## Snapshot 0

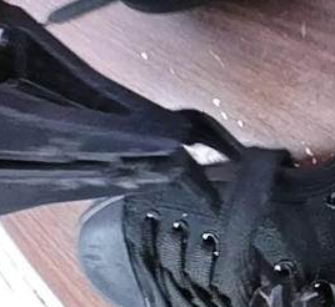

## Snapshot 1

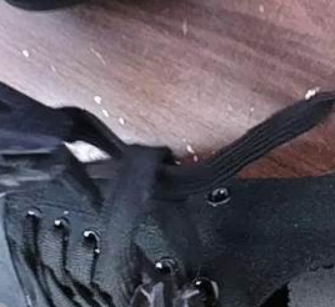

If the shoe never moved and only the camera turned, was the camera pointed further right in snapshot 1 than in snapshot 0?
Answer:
yes
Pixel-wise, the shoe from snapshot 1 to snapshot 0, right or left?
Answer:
right
